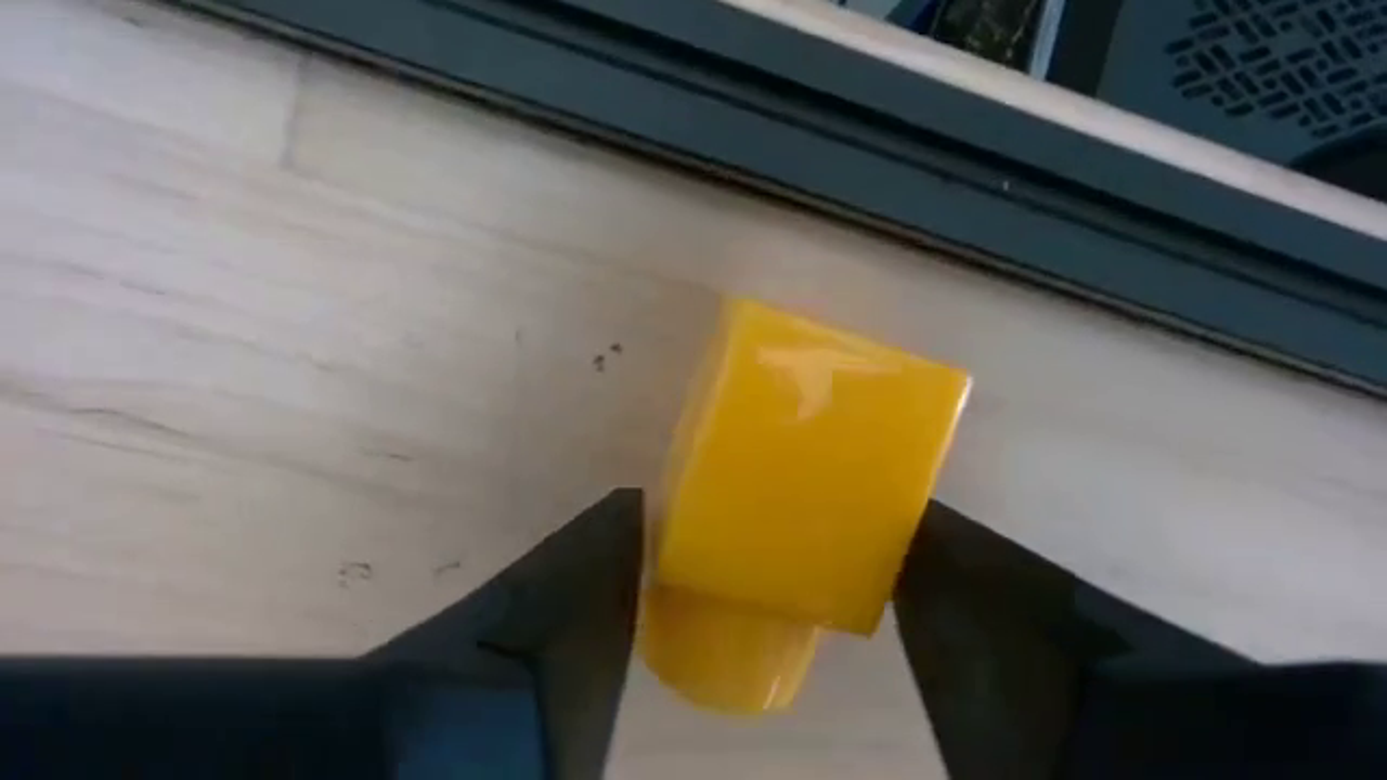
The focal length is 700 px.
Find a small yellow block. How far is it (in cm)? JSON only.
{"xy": [805, 488], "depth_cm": 9.1}
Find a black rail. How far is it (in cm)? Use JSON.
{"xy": [867, 131], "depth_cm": 10.3}
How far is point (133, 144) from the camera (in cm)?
10.8
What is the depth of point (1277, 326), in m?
0.115
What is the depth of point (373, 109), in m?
0.110
